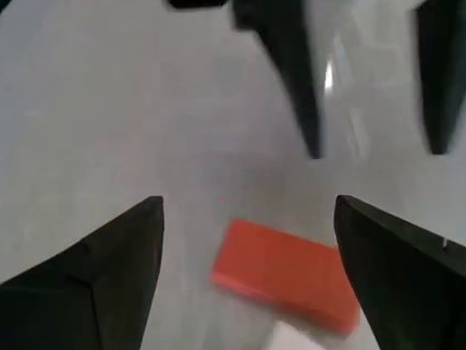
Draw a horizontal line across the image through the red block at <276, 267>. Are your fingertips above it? Yes
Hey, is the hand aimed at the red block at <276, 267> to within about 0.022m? No
